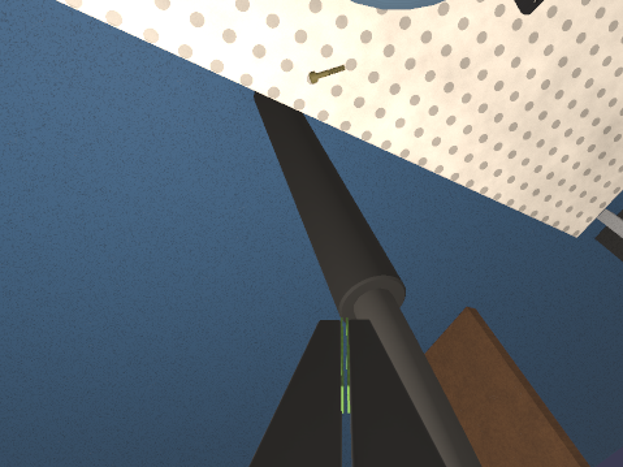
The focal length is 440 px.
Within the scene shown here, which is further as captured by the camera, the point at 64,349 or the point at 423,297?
the point at 423,297

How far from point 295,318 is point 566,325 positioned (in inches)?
58.80

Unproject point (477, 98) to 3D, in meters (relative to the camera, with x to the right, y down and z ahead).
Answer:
(0.165, -0.134, 0.422)

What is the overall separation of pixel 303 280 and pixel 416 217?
1.453 ft

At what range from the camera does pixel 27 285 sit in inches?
49.51

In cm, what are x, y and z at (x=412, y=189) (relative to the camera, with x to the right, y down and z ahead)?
(32.9, -14.2, 138.5)

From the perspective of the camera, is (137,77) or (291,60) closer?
(291,60)

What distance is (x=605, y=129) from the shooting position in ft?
1.600

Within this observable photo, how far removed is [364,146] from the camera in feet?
4.089

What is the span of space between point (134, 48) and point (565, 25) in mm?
862

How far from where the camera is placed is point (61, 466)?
1.800m

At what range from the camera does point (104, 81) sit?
99.0 cm

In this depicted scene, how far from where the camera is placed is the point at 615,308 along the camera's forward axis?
7.237 ft

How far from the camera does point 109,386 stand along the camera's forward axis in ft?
5.217

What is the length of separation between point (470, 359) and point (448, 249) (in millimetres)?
510

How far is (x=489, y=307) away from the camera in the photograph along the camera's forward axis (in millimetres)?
1899

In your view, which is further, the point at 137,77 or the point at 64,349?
the point at 64,349
